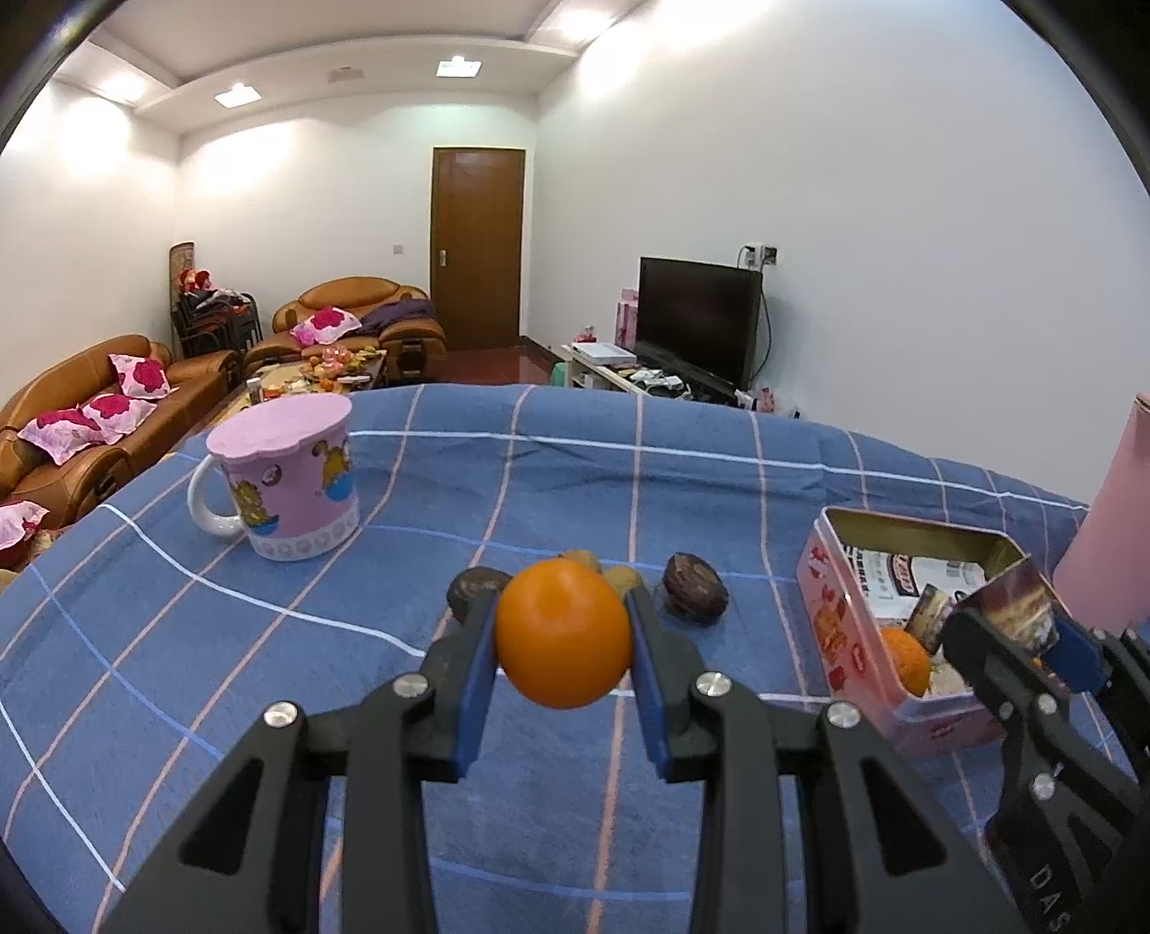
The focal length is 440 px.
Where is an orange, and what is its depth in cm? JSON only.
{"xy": [560, 621], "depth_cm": 9.8}
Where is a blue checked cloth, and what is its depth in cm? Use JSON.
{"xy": [604, 471], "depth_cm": 30.3}
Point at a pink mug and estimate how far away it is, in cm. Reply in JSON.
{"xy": [285, 458], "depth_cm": 21.0}
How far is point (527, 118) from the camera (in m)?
3.187
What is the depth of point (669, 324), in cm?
181.1
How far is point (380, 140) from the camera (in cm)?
284.2
